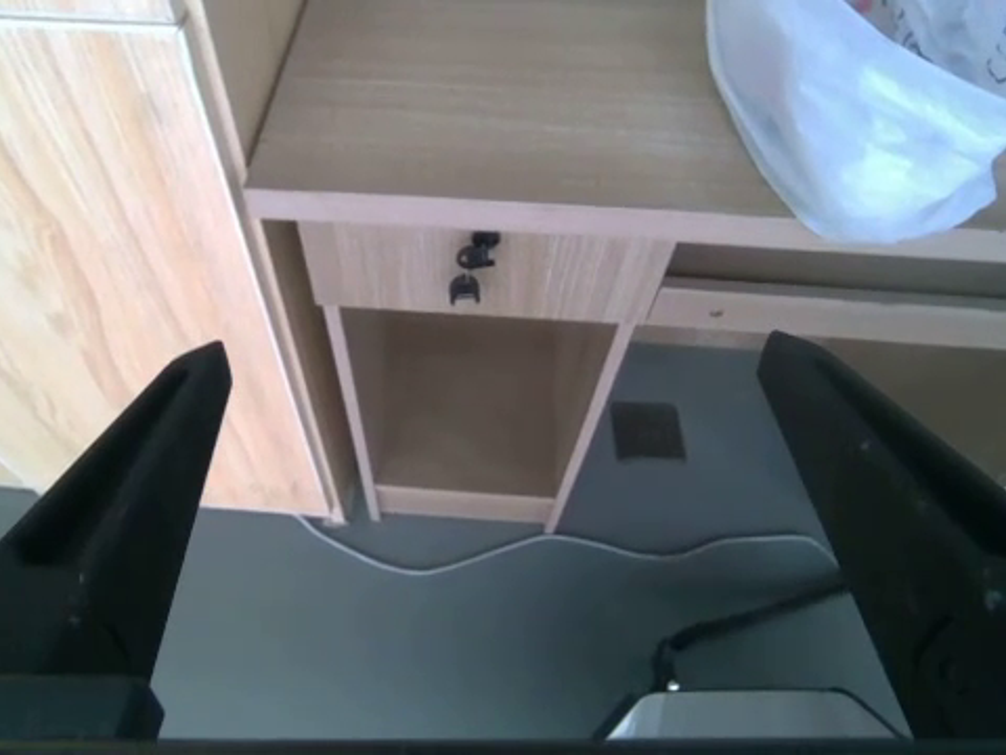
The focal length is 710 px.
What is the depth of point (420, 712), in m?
0.977
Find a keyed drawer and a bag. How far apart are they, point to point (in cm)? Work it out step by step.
Keyed drawer: at (579, 279), depth ≈ 57.3 cm
Bag: at (885, 91), depth ≈ 39.8 cm
Offset in the image plane ≈ 15.9 cm
Depth offset = 57.3 − 39.8 = 17.5 cm
Total distance = √(offset in the image plane² + depth offset²) = √(15.9² + 17.5²) = 23.6 cm
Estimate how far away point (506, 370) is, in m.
1.138
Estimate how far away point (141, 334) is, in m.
0.683
